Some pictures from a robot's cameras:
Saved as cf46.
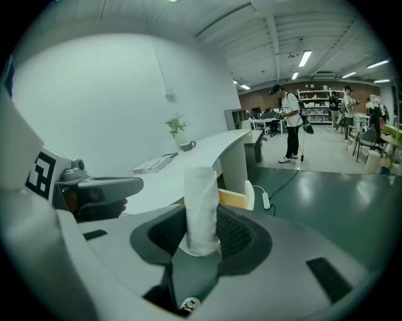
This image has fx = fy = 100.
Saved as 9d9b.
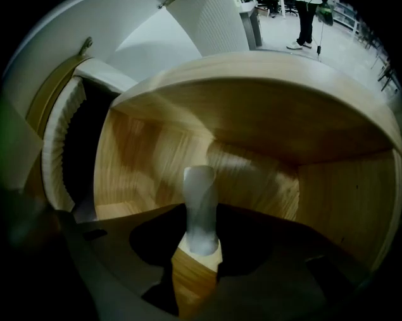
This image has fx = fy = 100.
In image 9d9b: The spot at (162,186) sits 16.4 cm from the camera.
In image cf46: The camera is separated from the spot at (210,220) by 9.0 cm.
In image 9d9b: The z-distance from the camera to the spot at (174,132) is 16.1 cm.
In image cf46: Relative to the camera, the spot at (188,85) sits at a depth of 96.0 cm.
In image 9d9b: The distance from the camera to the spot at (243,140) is 8.1 cm.
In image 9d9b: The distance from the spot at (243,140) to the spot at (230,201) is 7.7 cm.
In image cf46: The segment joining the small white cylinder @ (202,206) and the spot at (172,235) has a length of 3.9 cm.
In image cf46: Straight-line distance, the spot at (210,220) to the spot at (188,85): 131.3 cm.
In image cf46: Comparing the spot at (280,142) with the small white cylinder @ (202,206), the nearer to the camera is the small white cylinder @ (202,206).
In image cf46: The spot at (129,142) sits 61.1 cm from the camera.
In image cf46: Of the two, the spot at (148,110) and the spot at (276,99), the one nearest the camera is the spot at (148,110).
